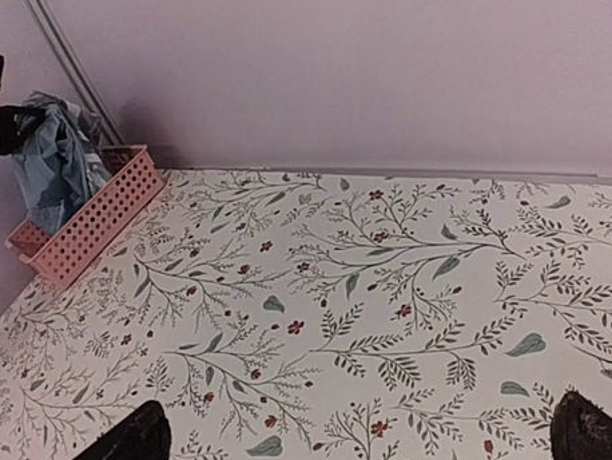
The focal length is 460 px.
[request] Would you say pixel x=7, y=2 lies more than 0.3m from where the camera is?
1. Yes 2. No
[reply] 1
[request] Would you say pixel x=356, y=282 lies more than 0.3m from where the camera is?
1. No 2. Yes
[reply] 2
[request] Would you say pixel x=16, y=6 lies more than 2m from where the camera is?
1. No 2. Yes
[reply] 1
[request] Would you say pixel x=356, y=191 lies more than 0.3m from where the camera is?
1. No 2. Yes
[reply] 2
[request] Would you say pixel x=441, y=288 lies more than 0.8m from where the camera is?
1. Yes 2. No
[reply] 2
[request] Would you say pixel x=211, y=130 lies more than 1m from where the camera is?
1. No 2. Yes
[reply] 1
